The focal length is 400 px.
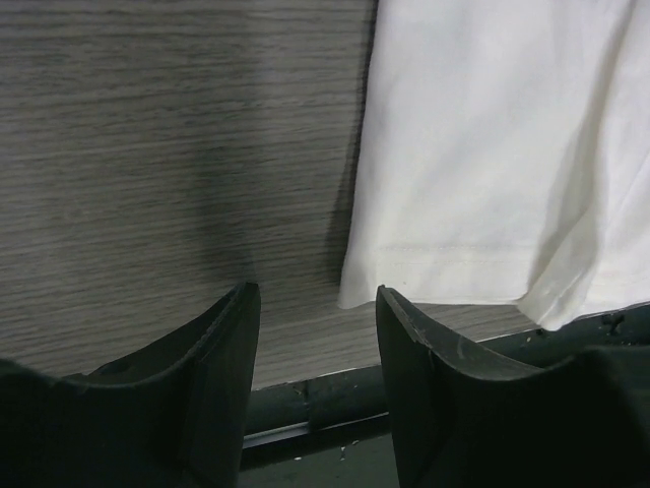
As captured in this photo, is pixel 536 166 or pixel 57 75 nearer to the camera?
pixel 57 75

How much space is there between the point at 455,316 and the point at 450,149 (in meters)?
0.080

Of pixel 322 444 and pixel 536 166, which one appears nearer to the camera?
pixel 536 166

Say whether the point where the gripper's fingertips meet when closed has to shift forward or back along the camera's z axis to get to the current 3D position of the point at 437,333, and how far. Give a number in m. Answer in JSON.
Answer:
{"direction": "back", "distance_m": 0.055}

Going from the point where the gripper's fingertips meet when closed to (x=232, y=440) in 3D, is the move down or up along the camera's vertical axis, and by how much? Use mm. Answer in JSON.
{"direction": "down", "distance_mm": 32}

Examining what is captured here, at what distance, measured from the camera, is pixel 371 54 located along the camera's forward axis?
5.55 inches

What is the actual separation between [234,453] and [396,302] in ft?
0.203

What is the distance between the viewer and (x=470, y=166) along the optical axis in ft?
0.524

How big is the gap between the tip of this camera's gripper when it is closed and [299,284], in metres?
0.015

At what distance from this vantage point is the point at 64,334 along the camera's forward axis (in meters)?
0.143

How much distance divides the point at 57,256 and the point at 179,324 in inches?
1.89

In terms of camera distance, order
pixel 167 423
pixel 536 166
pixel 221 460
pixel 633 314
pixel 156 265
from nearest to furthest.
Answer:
pixel 167 423
pixel 221 460
pixel 156 265
pixel 536 166
pixel 633 314

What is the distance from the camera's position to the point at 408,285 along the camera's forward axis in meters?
0.166

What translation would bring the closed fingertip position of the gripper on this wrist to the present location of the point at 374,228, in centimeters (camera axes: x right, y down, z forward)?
(2.2, -2.5, 0.8)

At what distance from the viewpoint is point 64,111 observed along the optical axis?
0.122 metres

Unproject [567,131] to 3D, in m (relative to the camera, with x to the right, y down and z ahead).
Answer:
(0.097, -0.046, 0.158)

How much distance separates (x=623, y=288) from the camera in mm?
198

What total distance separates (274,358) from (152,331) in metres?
0.050

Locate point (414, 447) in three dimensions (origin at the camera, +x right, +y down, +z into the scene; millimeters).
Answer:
(20, 45, 88)

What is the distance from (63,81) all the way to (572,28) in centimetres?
17.0

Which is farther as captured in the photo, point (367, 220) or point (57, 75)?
point (367, 220)

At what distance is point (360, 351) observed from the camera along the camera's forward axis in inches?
7.08

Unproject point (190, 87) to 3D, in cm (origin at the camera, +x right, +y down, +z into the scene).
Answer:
(-4.4, -5.2, 12.9)

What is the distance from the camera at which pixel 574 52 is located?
0.466 feet

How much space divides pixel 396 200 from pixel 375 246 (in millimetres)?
20

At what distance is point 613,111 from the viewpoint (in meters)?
0.152

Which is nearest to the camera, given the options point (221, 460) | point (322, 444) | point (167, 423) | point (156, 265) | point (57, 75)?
point (167, 423)
